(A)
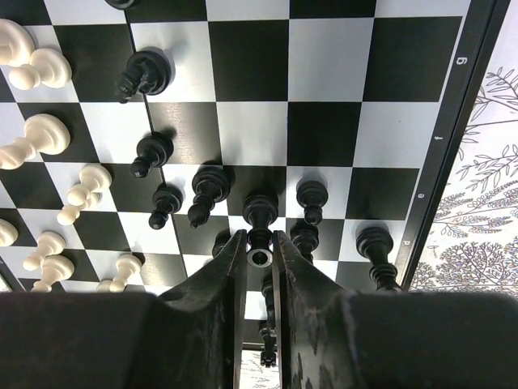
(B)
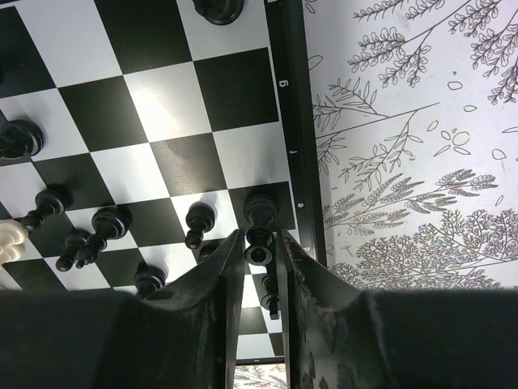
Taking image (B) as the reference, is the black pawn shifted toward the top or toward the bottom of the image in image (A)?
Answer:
toward the top
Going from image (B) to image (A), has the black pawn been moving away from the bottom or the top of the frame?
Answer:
the bottom
